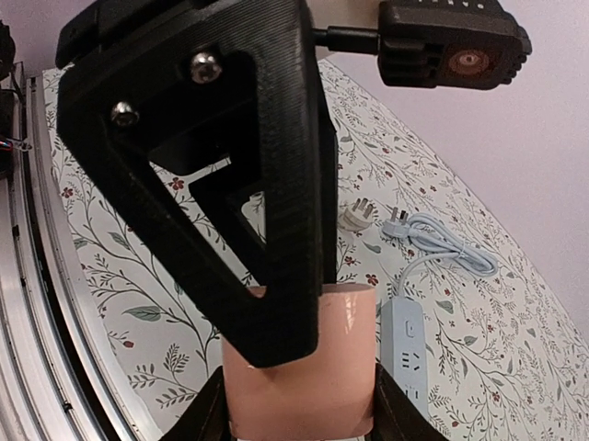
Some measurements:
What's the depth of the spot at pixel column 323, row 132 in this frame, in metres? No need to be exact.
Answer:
0.12 m
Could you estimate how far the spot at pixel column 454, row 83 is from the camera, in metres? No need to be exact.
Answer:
0.10 m
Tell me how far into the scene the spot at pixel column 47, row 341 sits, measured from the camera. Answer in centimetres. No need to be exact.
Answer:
19 cm
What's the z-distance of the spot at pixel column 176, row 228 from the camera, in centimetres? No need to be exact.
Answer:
6 cm
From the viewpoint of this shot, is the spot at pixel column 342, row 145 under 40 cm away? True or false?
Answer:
false
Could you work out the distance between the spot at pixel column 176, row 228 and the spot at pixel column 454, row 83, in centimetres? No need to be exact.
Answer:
11 cm
